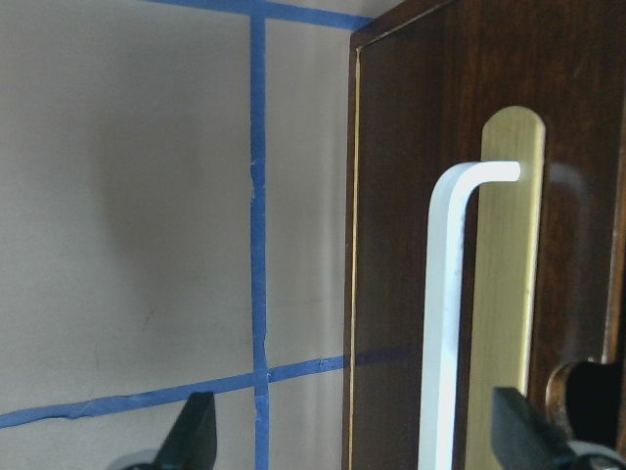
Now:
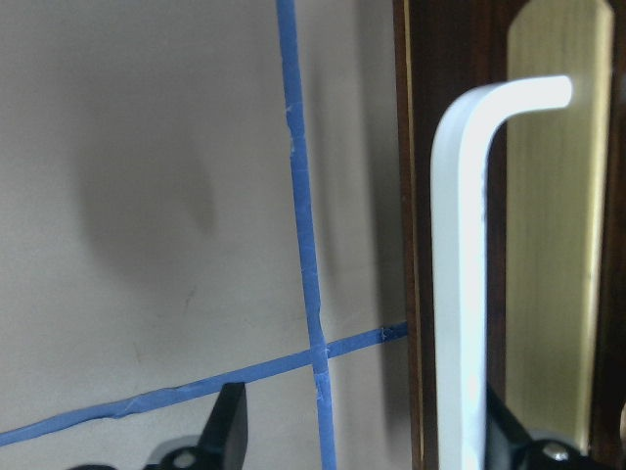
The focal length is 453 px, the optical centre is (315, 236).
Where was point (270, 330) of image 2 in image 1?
[218, 351]
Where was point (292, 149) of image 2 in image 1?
[253, 196]
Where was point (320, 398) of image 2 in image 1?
[258, 419]
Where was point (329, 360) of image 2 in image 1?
[269, 384]
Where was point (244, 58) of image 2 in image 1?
[219, 119]
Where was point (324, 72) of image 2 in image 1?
[285, 137]
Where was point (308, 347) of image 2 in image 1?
[252, 370]
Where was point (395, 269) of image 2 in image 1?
[335, 308]
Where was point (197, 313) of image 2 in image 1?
[154, 330]
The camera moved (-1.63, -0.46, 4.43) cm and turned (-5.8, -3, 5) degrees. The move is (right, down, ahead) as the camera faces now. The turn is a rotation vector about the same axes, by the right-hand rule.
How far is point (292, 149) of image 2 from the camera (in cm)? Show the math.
Match in image 1: (253, 196)
Lens distortion: small
Corrected for the turn = (253, 196) rotated by (5.8, 3, -5) degrees = (271, 154)
Shift in x = 271 - 292 = -21 px
Pixels from centre = 271 - 315 = -44 px
Depth = (focal length * move right - pixels from centre * move ahead) / shift = (453 * (-1.63) - (-44) * 4.43) / (-21) = (-738.39 - (-194.92)) / (-21) = -543.47 / (-21) = 25.9 cm
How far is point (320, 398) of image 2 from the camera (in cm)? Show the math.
Match in image 1: (258, 419)
Lens distortion: small
Corrected for the turn = (258, 419) rotated by (5.8, 3, -5) degrees = (297, 370)
Shift in y = 370 - 398 = -28 px
Pixels from centre = 370 - 236 = 134 px
Depth = (focal length * move down - pixels from centre * move ahead) / shift = (453 * (-0.46) - 134 * 4.43) / (-28) = (-208.38 - 593.62) / (-28) = -802 / (-28) = 28.6 cm
